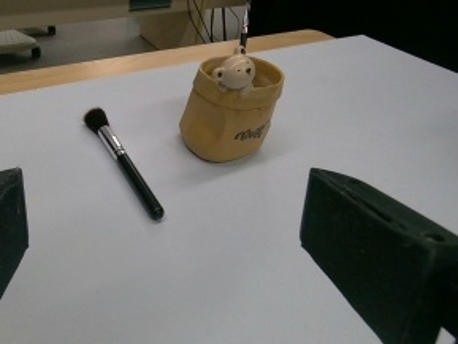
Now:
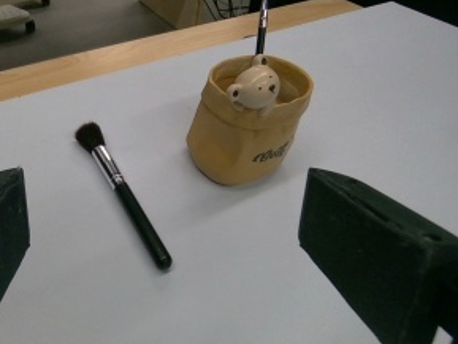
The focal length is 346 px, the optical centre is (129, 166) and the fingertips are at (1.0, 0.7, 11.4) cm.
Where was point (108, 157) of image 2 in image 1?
[112, 135]
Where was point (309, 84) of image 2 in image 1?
[281, 77]
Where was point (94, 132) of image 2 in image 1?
[100, 115]
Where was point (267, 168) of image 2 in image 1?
[247, 148]
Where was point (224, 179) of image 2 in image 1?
[210, 155]
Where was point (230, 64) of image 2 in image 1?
[217, 60]
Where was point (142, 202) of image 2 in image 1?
[140, 171]
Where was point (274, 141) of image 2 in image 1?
[253, 122]
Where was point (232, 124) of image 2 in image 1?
[217, 104]
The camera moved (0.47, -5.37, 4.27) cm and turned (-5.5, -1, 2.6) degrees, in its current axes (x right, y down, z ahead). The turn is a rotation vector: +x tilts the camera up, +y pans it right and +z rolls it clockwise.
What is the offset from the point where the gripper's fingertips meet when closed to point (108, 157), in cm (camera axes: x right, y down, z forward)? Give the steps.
Match in image 1: (112, 135)
Lens distortion: small
Corrected for the turn = (112, 135) rotated by (5.5, 1, -2.6) degrees = (116, 102)
Disparity in y = 102 - 157 = -55 px
Pixels from centre = 102 - 166 = -64 px
Depth = (focal length × move down - pixels from centre × move ahead) / disparity = (346 × (-5.37) - (-64) × 4.27) / (-55) = (-1858.02 - (-273.28)) / (-55) = -1584.74 / (-55) = 28.8 cm
Right of the camera = (x - centre x) × depth / focal length = (108 - 129) × 28.8 / 346 = -1.7 cm
Down from the camera = (y - centre y) × depth / focal length = (157 - 166) × 28.8 / 346 = -0.7 cm
From the fingertips = (right, down, depth) - fingertips = (-1.7, -0.7, 28.8) - (1.0, 0.7, 11.4) = (-2.7, -1.4, 17.4) cm
Is that point where the fingertips would close? no
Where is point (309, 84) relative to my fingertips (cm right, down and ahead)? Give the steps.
Match in image 1: (281, 77)
Lens distortion: small
Corrected for the turn = (281, 77) rotated by (5.5, 1, -2.6) degrees = (288, 32)
Disparity in y = 32 - 84 = -52 px
Pixels from centre = 32 - 166 = -134 px
Depth = (focal length × move down - pixels from centre × move ahead) / disparity = (346 × (-5.37) - (-134) × 4.27) / (-52) = (-1858.02 - (-572.18)) / (-52) = -1285.84 / (-52) = 24.7 cm
Right of the camera ≈ 13.0 cm
Down from the camera ≈ -5.9 cm
From the fingertips = (right, down, depth) - fingertips = (13.0, -5.9, 24.7) - (1.0, 0.7, 11.4) = (12.0, -6.6, 13.3) cm
Is that point where the fingertips would close? no
